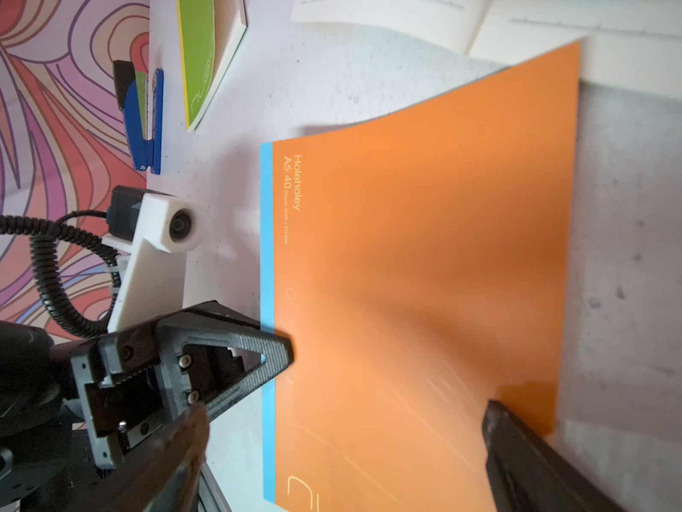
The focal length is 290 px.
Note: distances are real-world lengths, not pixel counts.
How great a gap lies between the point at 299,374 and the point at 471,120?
146 mm

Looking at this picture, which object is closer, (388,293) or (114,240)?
(388,293)

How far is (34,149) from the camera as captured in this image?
50.7 centimetres

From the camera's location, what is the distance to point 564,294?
0.275 ft

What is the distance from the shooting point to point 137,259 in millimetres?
186

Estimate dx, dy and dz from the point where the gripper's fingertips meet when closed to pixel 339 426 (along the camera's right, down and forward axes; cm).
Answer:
(-0.5, 3.2, 5.3)

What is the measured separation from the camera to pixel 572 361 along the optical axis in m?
0.084

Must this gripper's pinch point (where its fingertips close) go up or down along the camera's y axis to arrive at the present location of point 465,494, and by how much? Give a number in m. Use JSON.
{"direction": "down", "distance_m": 0.031}

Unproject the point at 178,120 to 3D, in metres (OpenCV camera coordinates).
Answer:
(-0.224, -0.174, 0.404)

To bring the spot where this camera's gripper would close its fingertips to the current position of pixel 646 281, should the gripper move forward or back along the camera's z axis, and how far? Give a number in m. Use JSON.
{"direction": "back", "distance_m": 0.023}

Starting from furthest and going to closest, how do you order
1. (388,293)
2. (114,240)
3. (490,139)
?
(114,240), (388,293), (490,139)

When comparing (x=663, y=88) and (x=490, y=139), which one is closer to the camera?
(x=663, y=88)

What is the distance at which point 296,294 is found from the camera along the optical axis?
16.5cm

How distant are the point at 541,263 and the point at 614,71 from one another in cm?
5.1

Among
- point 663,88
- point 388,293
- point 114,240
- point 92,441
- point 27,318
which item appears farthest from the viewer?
point 27,318

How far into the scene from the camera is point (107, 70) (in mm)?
555

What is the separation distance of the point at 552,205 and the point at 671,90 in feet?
0.109

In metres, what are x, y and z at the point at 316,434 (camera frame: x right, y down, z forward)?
(-0.014, 0.093, 0.160)

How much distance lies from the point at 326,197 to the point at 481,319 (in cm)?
9.0

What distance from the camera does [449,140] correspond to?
4.15 inches

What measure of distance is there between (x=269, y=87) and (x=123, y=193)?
0.394 feet

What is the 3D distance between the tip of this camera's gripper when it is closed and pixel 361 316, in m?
0.048

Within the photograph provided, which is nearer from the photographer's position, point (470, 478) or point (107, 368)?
point (470, 478)

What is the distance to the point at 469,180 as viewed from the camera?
0.101 metres

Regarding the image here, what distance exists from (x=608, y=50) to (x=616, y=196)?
1.44 inches

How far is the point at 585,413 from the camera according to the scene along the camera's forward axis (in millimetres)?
82

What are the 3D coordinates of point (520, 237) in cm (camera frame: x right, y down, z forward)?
(5.8, -0.5, 9.0)
